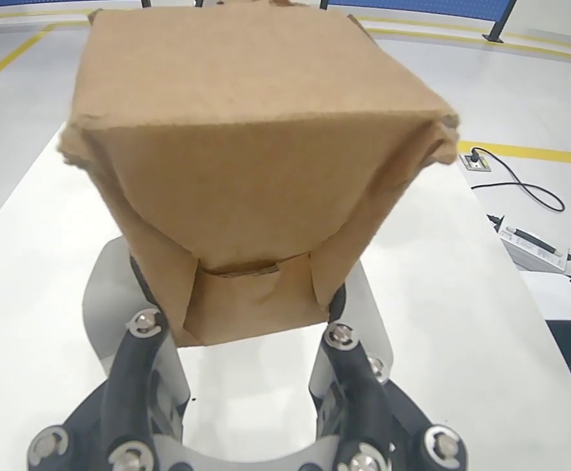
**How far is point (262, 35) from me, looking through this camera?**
About 7.1 cm.

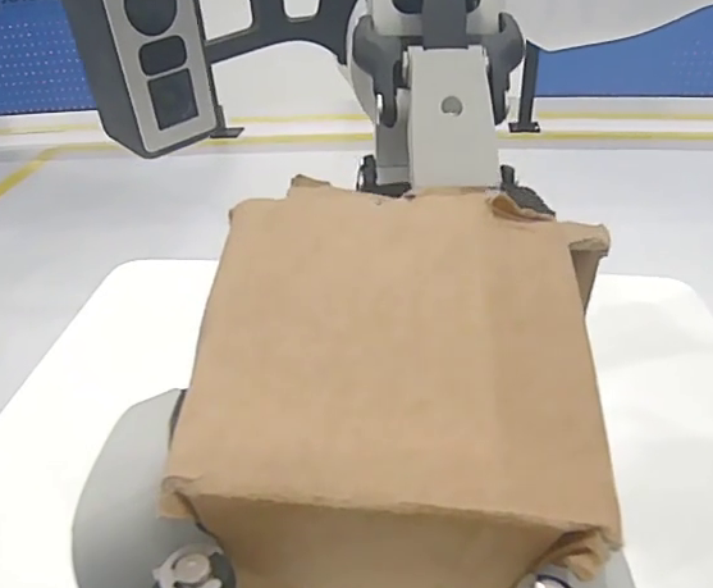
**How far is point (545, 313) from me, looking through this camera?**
About 10.7 cm.

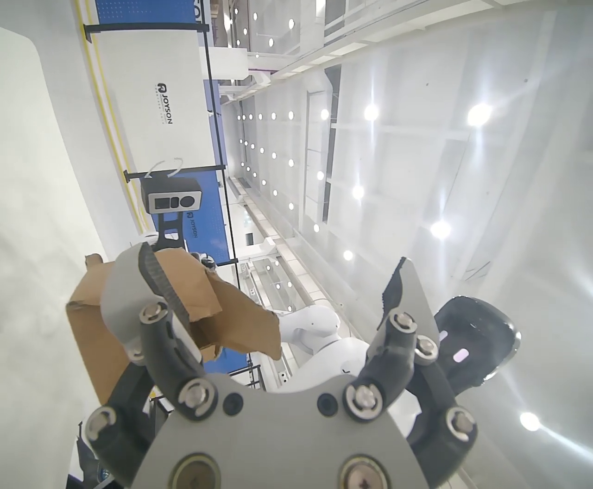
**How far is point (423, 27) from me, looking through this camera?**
About 321.2 cm.

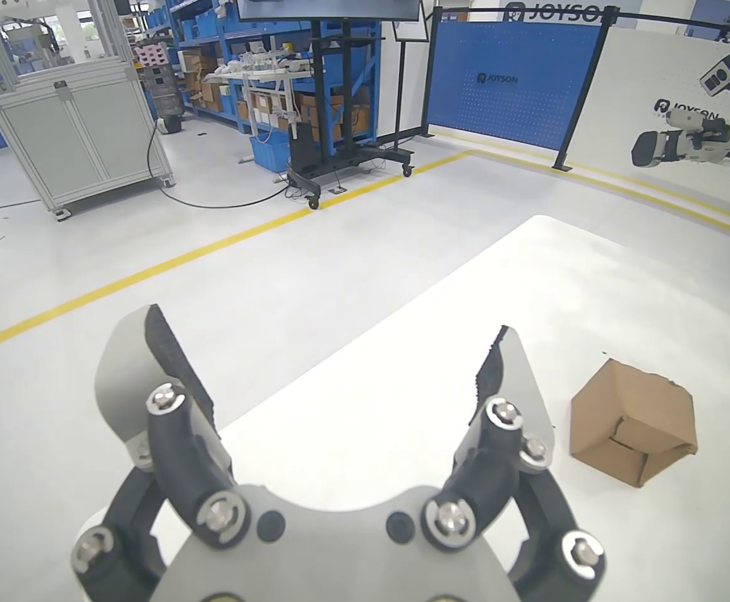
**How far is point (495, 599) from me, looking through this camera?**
About 4.6 cm.

